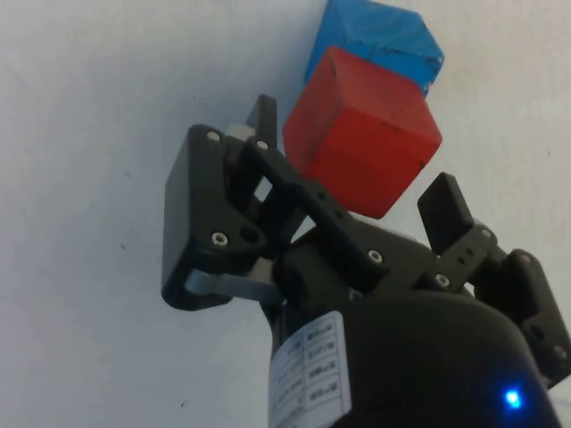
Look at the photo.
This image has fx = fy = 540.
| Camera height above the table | 27.3 cm |
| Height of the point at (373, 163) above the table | 10.0 cm |
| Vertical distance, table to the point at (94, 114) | 0.0 cm |
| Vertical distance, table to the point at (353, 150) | 9.9 cm |
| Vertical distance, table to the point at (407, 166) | 10.1 cm |
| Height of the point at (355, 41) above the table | 5.0 cm |
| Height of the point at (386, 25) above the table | 3.1 cm |
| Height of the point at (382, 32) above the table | 3.8 cm |
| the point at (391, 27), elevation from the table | 3.3 cm |
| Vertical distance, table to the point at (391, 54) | 5.2 cm |
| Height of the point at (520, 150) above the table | 0.0 cm |
